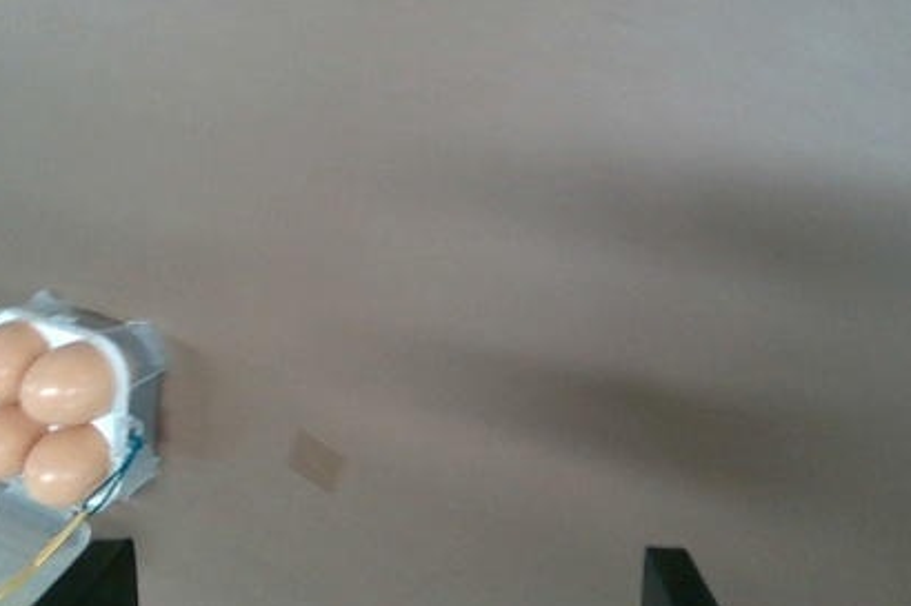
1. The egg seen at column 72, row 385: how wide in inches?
The width across the egg seen at column 72, row 385 works out to 1.9 in.
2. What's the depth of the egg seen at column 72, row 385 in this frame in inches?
From where the picture was taken, the egg seen at column 72, row 385 is about 16.9 in away.
